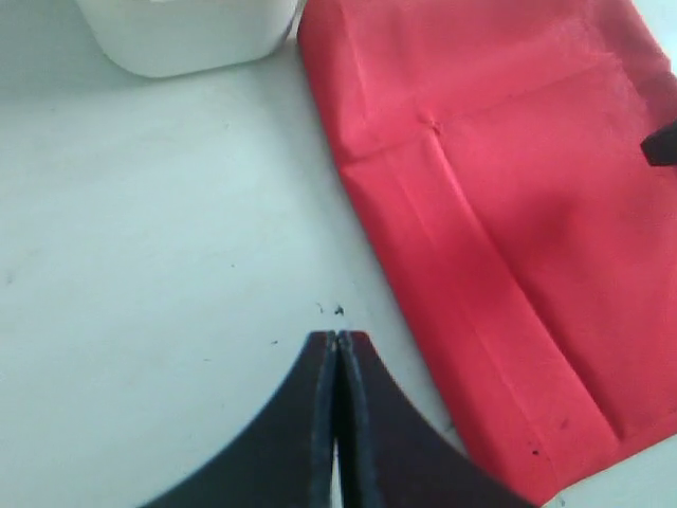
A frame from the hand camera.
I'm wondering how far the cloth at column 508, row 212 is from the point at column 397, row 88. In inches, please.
approx. 5.5 inches
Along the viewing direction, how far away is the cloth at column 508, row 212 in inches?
approx. 17.0 inches
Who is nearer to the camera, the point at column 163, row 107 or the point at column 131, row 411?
the point at column 131, row 411
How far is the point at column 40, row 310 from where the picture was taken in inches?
approx. 13.9 inches
